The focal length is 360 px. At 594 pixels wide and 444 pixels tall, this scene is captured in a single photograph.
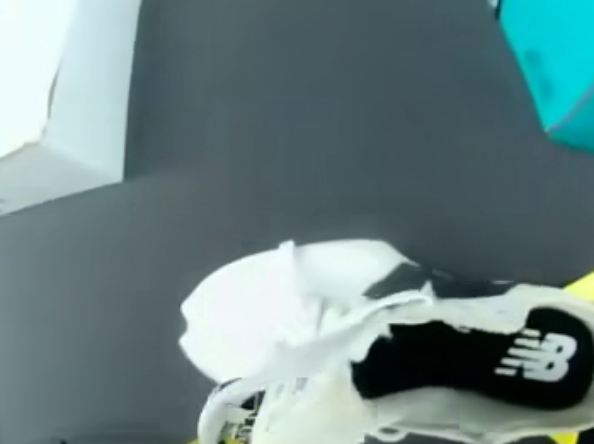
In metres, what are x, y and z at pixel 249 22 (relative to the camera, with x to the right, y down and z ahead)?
(-0.033, -0.194, 0.308)

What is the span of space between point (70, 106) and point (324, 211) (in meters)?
0.21

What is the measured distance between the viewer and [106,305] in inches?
10.77

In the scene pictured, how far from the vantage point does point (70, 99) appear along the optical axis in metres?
0.23

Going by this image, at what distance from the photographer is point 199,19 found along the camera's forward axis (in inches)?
12.60

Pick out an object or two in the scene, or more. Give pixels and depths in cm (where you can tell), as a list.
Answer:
- shoe (300, 305)
- thin white lace (215, 410)
- black insole (487, 366): 19.3 cm

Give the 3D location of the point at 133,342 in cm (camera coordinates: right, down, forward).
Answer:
(-13.4, 9.8, 26.2)

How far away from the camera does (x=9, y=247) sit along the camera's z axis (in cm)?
31.1

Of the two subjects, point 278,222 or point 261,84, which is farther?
point 261,84

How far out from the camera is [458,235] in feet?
0.79

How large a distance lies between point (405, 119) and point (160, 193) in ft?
0.68

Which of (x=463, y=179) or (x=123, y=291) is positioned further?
(x=123, y=291)

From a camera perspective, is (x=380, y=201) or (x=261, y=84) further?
(x=261, y=84)

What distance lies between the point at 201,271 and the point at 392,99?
203 mm

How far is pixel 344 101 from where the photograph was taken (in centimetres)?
27.5

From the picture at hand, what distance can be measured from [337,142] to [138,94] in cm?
19.4

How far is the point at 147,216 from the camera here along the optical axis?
0.28 m

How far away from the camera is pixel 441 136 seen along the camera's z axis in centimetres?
25.8
